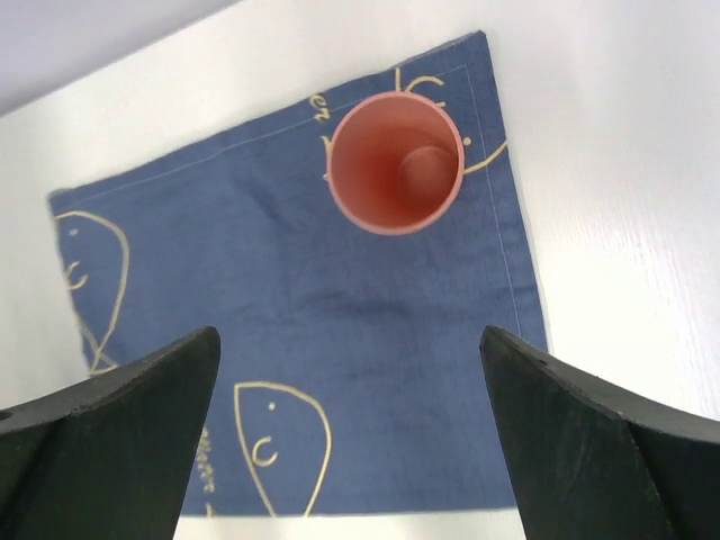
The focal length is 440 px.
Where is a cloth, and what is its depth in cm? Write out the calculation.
Location: (351, 404)
Endpoints: (267, 116), (347, 513)
Size in pixels = sqrt((347 - 267)^2 + (513 - 116)^2) = 405 px
Physical size: about 41.6 cm
Distance = focal length * physical size / size in pixels = 440 * 41.6 / 405 = 45.2 cm
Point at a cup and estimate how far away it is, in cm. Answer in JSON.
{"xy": [396, 156], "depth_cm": 38.2}
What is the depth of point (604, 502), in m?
0.076
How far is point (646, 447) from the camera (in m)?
0.065
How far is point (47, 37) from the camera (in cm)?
44.3
